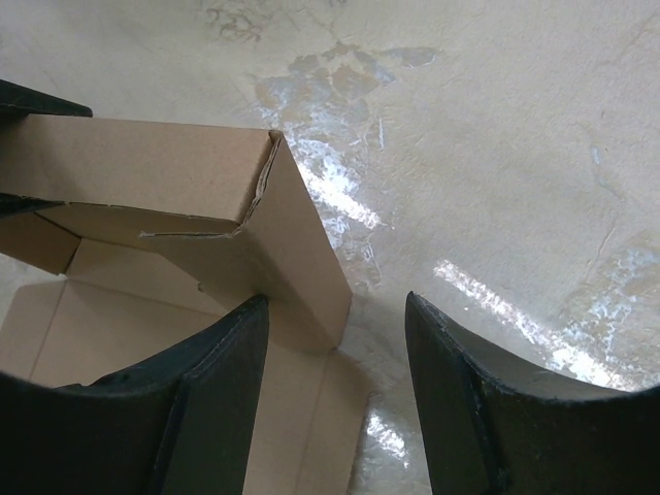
<question>How far is pixel [210, 362] from where the picture was taken?
(a) 0.08 metres (b) 0.06 metres</question>
<answer>(a)</answer>
<question>How far is pixel [80, 78] from where the picture was taken?
(a) 0.31 metres (b) 0.21 metres (c) 0.45 metres</question>
<answer>(a)</answer>
<question>How far is pixel [117, 54] from where the picture was taken?
(a) 0.46 metres (b) 0.30 metres</question>
<answer>(b)</answer>
<question>How far is pixel [54, 184] from where the picture was taken?
(a) 0.03 metres (b) 0.06 metres (c) 0.13 metres (d) 0.28 metres</question>
<answer>(c)</answer>
<question>How far is pixel [525, 400] from where the picture was taken?
(a) 0.01 metres (b) 0.03 metres (c) 0.02 metres (d) 0.05 metres</question>
<answer>(d)</answer>
<question>How far is pixel [604, 237] from where the picture was taken?
(a) 0.10 metres (b) 0.05 metres (c) 0.20 metres</question>
<answer>(c)</answer>
<question>Range to pixel [162, 65]?
(a) 0.53 metres (b) 0.29 metres</question>
<answer>(b)</answer>
